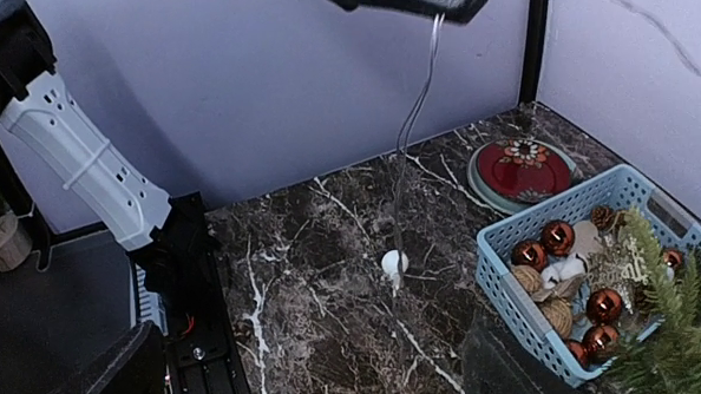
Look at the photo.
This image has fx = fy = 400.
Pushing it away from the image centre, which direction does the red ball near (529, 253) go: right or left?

right

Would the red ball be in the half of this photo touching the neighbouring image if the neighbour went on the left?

no

